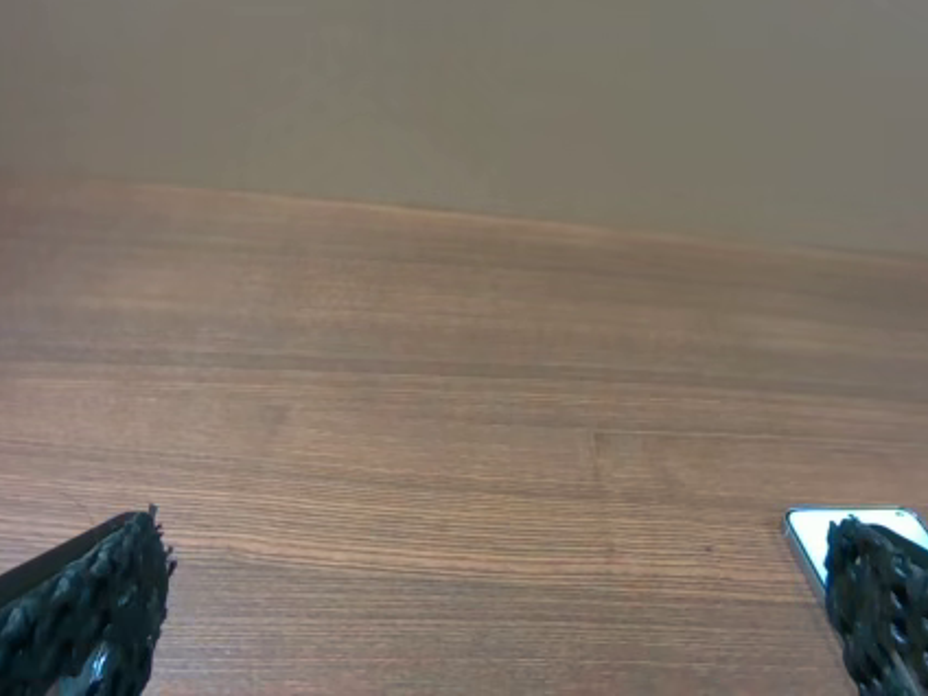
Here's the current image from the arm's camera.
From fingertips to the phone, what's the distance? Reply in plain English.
The Euclidean distance from the gripper fingertips to the phone is 29.1 centimetres.
